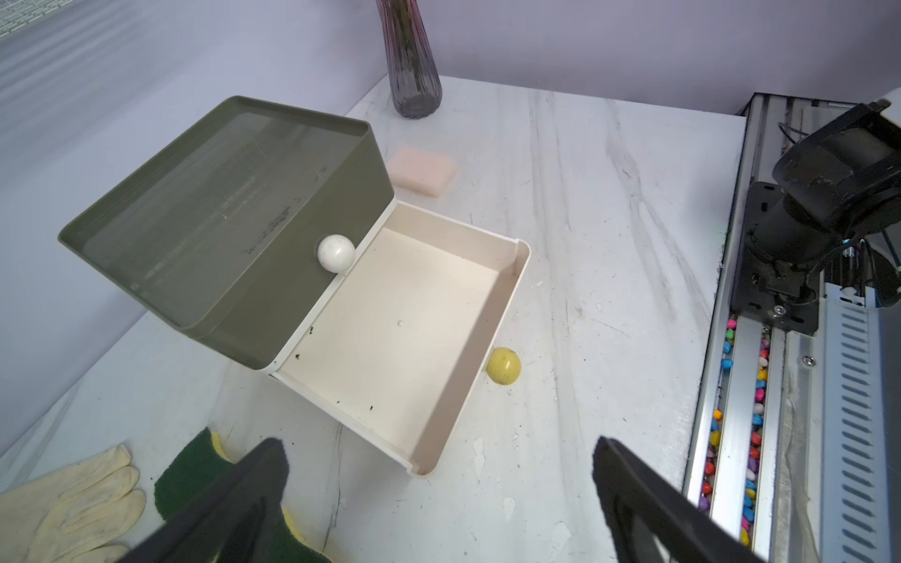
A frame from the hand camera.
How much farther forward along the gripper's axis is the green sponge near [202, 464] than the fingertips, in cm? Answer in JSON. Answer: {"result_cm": 15.7}
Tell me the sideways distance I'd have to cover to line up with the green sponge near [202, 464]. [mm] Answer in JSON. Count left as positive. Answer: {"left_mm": 259}
